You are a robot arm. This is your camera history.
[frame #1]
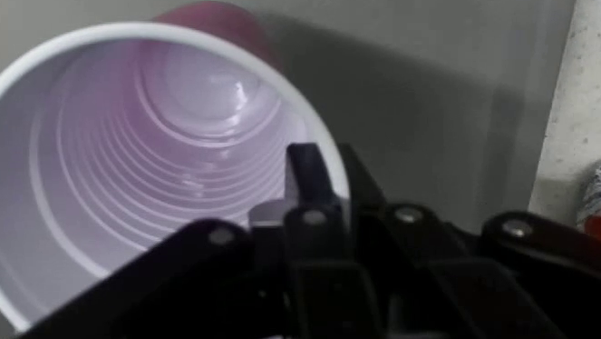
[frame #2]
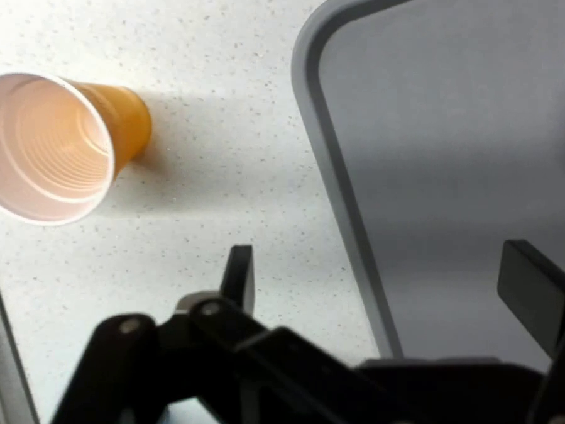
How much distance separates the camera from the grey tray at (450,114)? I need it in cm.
35.7 cm.
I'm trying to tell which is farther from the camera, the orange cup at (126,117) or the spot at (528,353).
The spot at (528,353).
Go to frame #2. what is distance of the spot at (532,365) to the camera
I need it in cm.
43.2 cm.
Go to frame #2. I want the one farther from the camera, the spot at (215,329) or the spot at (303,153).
The spot at (303,153).
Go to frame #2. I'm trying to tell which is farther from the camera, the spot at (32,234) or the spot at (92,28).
The spot at (32,234).
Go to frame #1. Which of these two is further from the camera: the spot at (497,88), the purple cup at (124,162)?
The spot at (497,88).
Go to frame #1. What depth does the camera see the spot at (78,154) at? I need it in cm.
20.1 cm.
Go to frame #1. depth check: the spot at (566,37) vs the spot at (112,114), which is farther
The spot at (566,37).
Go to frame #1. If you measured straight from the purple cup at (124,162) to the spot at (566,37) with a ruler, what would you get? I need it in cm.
19.4 cm.
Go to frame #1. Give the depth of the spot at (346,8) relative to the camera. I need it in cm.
30.6 cm.
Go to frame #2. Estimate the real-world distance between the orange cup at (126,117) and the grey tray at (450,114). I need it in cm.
24.4 cm.
